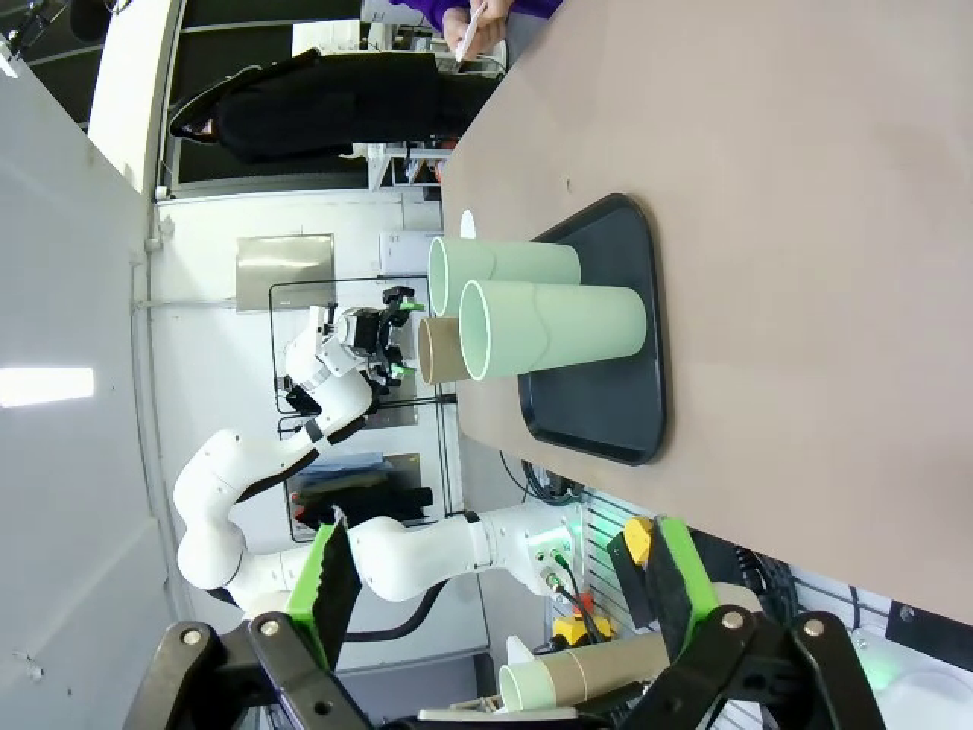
How wide does the hand have to open to take the mint cup @ (522, 327)?
(1) 2.8in
(2) 1.6in
1
How far away from the viewer does the bright ceiling light @ (25, 387) sit?
(1) 137.5in
(2) 76.8in
2
What's the span of the mint cup @ (522, 327) along its longest direction?
(1) 3.5in
(2) 6.8in
(3) 1.8in
2
I'd like the distance from the camera to the tan cup @ (441, 356).
(1) 14.7in
(2) 26.2in
2
Looking at this photo, what's the depth of the mint cup @ (522, 327)?
(1) 17.5in
(2) 9.2in
1
What's the distance between the tan cup @ (441, 356) and the mint cup @ (522, 327)?
(1) 9.4in
(2) 2.7in
(3) 17.4in
(4) 5.0in
1
